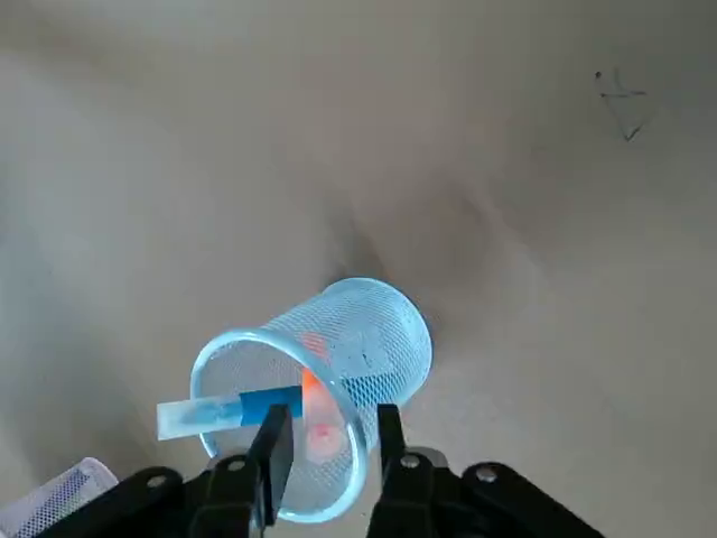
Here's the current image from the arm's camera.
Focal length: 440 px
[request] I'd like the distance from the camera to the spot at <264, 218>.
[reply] 0.276 meters.
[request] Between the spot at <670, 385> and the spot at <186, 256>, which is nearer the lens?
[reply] The spot at <670, 385>.
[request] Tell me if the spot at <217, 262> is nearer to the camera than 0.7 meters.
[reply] Yes.
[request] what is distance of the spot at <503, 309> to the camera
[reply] 0.223 meters.
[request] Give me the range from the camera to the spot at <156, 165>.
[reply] 0.308 meters.
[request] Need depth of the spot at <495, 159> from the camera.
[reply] 0.207 meters.
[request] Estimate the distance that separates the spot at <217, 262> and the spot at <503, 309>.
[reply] 0.193 meters.
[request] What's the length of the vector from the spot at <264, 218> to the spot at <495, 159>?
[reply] 0.145 meters.
